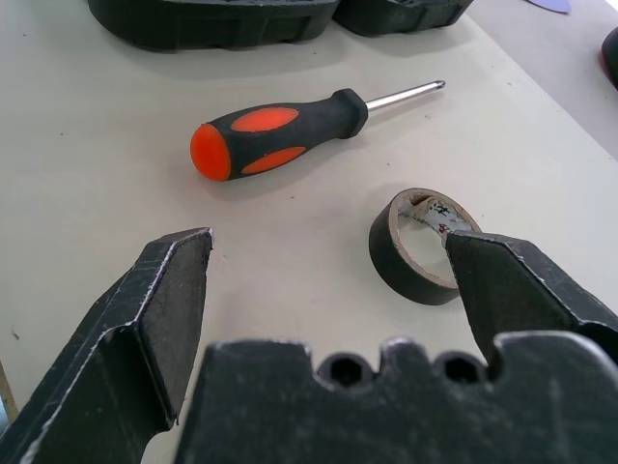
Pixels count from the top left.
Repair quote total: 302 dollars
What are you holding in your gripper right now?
Nothing, it's empty.
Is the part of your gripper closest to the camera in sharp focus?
No, the nearest part of my gripper at the bottom of the view looks blurry.
Estimate the distance from the camera to point <187, 293>.
3.1 inches
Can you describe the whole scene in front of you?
I see a pale tabletop with a black and orange screwdriver and a roll of dark tape lying on it. Some black objects are partly in view along the top edge, and a greyish surface is visible past the table's edge. My open black gripper fills the lower part of the view.
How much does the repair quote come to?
The repair quote comes to 302 dollars.
